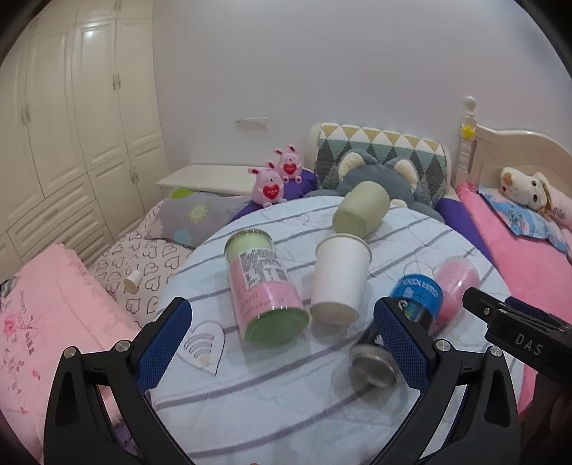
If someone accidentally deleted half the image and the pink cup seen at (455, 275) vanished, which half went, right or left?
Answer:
right
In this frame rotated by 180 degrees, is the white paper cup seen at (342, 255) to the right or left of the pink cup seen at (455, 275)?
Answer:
right
